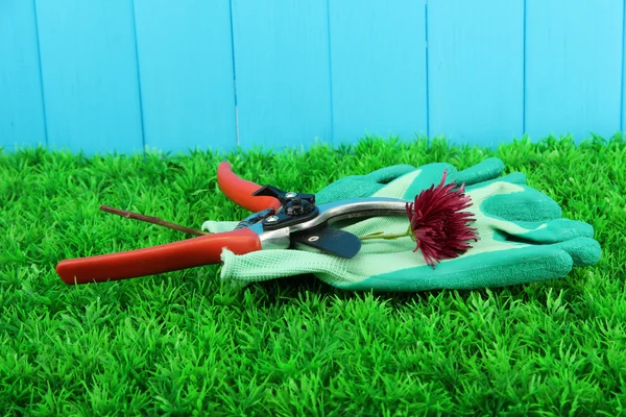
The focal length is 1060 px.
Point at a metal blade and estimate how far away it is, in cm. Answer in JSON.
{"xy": [330, 241], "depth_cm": 64.1}
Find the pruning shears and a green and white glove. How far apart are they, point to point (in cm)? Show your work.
Pruning shears: at (247, 234), depth ~ 63.5 cm
Green and white glove: at (400, 268), depth ~ 63.4 cm
Difference across the image ~ 9.4 cm
Depth difference = 63.5 - 63.4 = 0.1 cm
Straight-line distance = sqrt(difference across the image**2 + depth difference**2) = sqrt(9.4**2 + 0.1**2) = 9.4 cm
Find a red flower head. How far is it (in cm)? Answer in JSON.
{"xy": [441, 222], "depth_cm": 63.8}
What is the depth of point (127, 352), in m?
0.576
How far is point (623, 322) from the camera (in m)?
0.591
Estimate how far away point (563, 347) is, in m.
0.573
